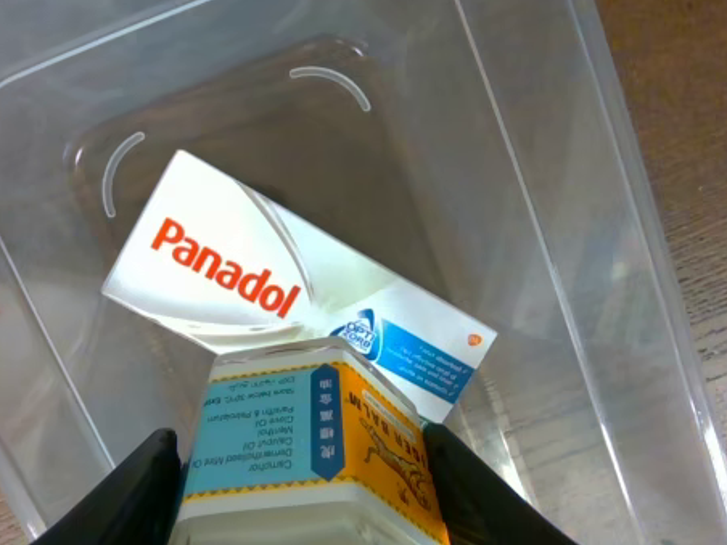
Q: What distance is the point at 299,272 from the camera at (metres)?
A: Around 0.163 m.
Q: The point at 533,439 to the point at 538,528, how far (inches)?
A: Around 6.9 in.
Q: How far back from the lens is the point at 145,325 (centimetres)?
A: Around 18.4 cm.
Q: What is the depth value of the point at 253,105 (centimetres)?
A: Around 18.2 cm.
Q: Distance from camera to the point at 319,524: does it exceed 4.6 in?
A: No.
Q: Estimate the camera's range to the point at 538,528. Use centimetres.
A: Around 6.3 cm.
